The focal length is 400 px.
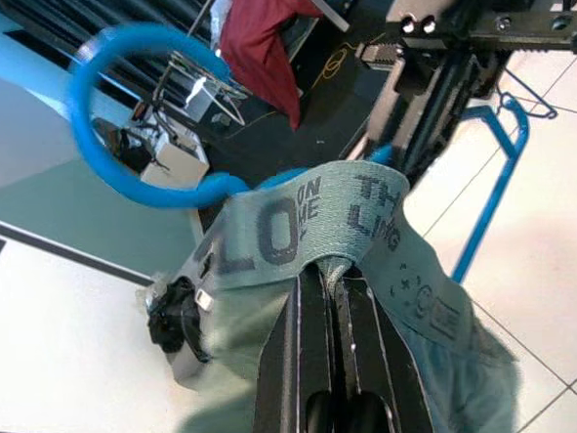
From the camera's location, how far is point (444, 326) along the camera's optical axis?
0.537 feet

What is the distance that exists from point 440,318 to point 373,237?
0.07 meters

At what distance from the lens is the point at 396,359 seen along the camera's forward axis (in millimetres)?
73

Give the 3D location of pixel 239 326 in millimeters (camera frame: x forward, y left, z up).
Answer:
(134, 17, -37)

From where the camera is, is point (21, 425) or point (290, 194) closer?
point (290, 194)

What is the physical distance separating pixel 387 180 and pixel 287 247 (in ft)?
0.12

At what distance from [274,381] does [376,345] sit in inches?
0.80

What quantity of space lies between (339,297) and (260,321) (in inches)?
2.07

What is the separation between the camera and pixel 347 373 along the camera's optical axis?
0.07 m

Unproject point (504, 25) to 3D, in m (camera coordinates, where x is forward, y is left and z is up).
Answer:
(0.152, -0.083, 0.073)

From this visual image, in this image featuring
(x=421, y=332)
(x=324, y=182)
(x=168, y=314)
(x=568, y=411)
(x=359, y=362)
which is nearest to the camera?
(x=359, y=362)

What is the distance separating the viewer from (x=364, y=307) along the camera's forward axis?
83 millimetres

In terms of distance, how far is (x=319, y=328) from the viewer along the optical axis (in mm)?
79

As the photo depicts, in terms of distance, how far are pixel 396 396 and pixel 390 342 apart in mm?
11

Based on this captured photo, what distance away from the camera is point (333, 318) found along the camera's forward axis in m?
0.08

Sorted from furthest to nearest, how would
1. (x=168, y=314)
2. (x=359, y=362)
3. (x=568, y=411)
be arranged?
(x=168, y=314), (x=568, y=411), (x=359, y=362)

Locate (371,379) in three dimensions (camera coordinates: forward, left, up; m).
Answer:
(0.069, -0.015, -0.029)

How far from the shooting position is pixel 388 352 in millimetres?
74

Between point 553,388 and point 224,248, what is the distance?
3.037ft

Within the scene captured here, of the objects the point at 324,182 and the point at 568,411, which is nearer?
the point at 324,182

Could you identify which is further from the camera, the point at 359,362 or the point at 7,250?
the point at 7,250

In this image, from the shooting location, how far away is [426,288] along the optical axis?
156mm

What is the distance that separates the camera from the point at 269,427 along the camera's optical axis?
0.07 m
